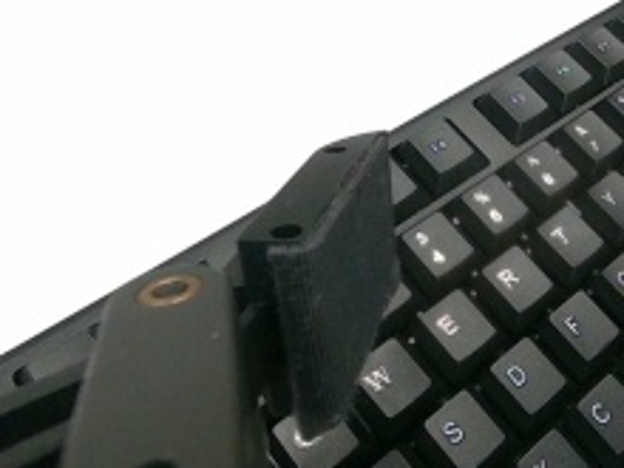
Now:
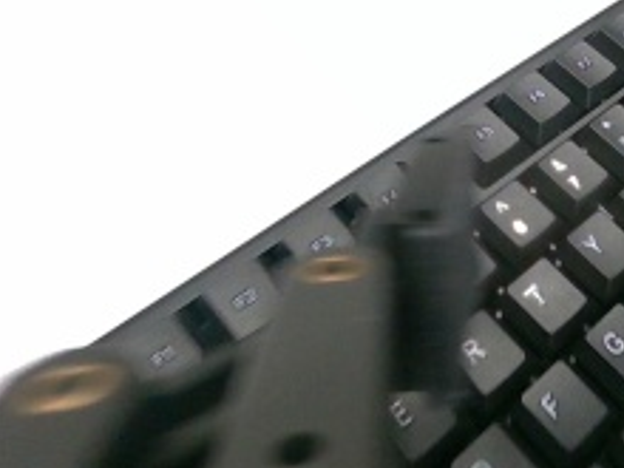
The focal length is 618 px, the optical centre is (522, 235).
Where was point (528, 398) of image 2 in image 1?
[555, 318]
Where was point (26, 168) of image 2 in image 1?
[101, 104]
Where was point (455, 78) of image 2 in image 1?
[483, 52]
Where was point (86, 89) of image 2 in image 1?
[151, 37]
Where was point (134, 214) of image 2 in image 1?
[200, 151]
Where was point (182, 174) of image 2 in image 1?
[242, 119]
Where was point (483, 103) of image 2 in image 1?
[516, 74]
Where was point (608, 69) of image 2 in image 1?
out of view
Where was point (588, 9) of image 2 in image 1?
[601, 1]
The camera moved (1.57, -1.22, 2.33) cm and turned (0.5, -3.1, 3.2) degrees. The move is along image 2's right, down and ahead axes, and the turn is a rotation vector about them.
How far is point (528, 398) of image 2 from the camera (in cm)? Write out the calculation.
Match in image 1: (555, 318)
Lens distortion: small
With the camera's turn undone = (555, 318) rotated by (-0.5, 3.1, -3.2) degrees = (593, 321)
Shift in y = 321 − 398 = -77 px
Pixels from centre = 321 − 235 = 86 px
Depth = (focal length × move down − pixels from centre × move ahead) / shift = (618 × (-1.22) − 86 × 2.33) / (-77) = (-753.96 − 200.38) / (-77) = -954.34 / (-77) = 12.4 cm
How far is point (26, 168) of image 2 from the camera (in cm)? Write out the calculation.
Match in image 1: (101, 104)
Lens distortion: small
With the camera's turn undone = (101, 104) rotated by (-0.5, 3.1, -3.2) degrees = (143, 136)
Shift in x = 143 − 26 = 117 px
Pixels from centre = 143 − 522 = -379 px
Depth = (focal length × move right − pixels from centre × move ahead) / shift = (618 × 1.57 − (-379) × 2.33) / 117 = (970.26 − (-883.07)) / 117 = 1853.33 / 117 = 15.8 cm
